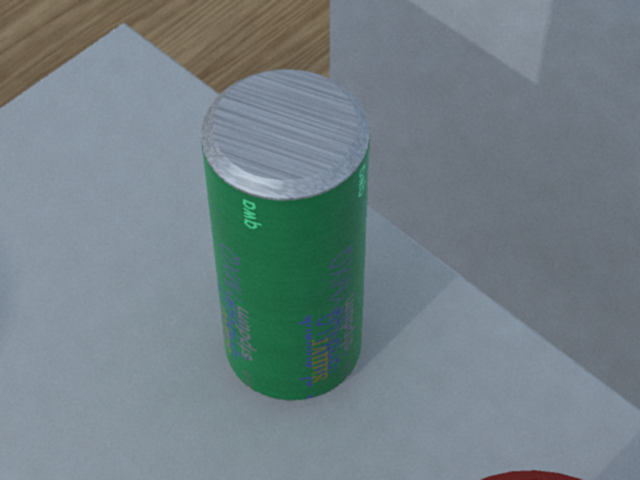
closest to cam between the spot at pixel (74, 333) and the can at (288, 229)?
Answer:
The can at (288, 229).
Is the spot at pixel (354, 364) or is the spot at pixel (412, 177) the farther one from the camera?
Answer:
The spot at pixel (412, 177).
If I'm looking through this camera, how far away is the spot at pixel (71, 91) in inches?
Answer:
24.4in.
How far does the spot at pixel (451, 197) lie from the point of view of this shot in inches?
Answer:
32.7in.
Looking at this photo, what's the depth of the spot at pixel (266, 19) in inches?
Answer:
72.7in.
